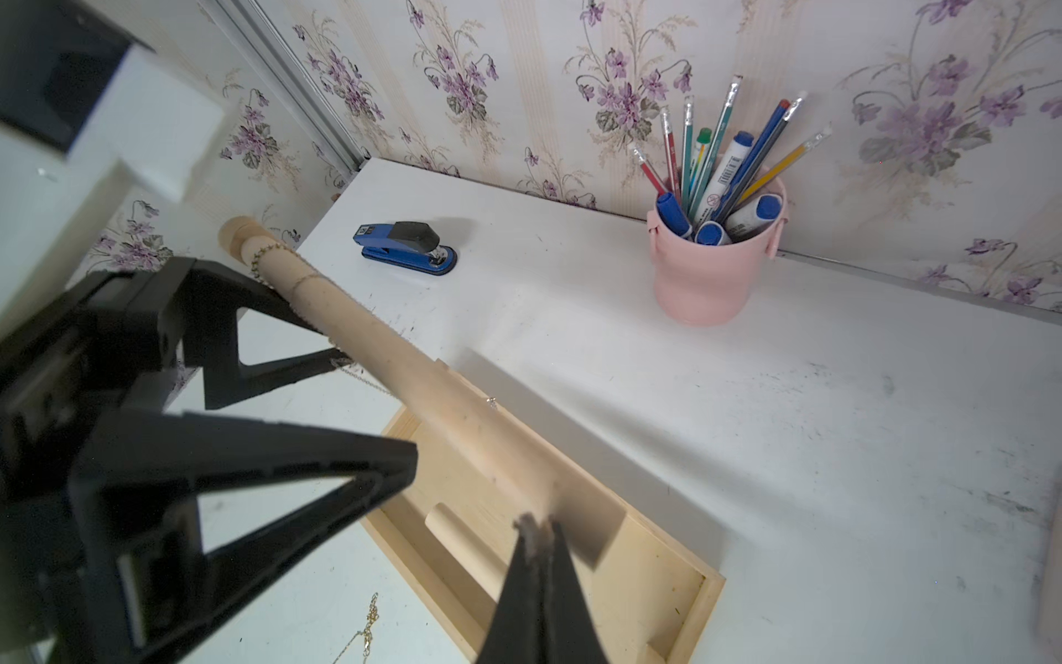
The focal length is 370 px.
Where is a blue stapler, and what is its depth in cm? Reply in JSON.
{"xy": [404, 243], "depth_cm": 46.8}
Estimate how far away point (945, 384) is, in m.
0.299
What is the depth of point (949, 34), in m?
0.233
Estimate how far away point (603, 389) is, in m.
0.369
